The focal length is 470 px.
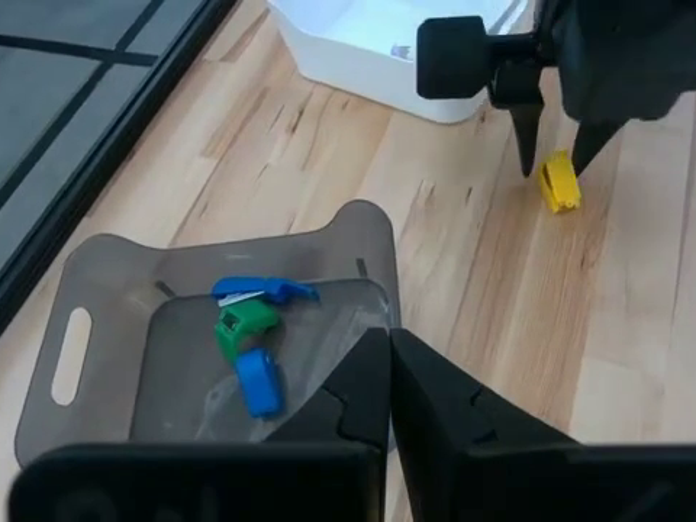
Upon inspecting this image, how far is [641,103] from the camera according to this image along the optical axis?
0.206 m

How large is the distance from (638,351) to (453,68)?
194 mm

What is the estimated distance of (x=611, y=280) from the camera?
0.296 m

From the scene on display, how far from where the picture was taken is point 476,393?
0.072m

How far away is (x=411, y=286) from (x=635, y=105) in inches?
6.46

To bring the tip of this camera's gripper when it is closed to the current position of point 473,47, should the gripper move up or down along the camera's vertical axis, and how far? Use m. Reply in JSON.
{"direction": "up", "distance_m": 0.135}

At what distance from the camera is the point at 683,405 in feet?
0.836

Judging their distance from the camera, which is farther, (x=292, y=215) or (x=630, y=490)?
(x=292, y=215)

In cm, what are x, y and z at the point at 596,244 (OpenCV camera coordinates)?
(16.4, -1.1, 30.8)

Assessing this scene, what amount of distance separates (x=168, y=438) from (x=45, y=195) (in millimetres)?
1798

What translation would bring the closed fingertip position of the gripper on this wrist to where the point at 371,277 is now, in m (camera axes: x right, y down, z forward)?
(0.006, -0.009, 0.208)

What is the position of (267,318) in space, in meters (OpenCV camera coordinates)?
(-0.051, 0.037, 0.300)

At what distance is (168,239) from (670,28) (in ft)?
1.120

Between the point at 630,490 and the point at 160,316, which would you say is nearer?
the point at 630,490

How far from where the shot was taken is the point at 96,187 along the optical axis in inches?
16.23

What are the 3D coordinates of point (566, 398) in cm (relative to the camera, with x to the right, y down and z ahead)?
(12.5, 7.9, 26.8)

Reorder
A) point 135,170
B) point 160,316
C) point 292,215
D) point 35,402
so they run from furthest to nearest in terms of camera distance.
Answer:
point 135,170, point 292,215, point 160,316, point 35,402

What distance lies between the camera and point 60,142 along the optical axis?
185.9cm

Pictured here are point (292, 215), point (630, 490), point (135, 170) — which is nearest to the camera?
point (630, 490)

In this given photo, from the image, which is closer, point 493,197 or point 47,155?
point 493,197

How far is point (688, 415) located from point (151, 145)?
45.1cm

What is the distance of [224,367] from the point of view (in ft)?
1.024

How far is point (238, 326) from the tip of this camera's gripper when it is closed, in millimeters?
193

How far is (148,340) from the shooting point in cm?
33.1

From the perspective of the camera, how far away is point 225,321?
0.291m

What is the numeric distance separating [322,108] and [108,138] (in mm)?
197

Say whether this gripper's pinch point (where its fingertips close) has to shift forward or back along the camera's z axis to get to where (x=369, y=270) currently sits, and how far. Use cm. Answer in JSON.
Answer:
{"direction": "forward", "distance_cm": 20.0}
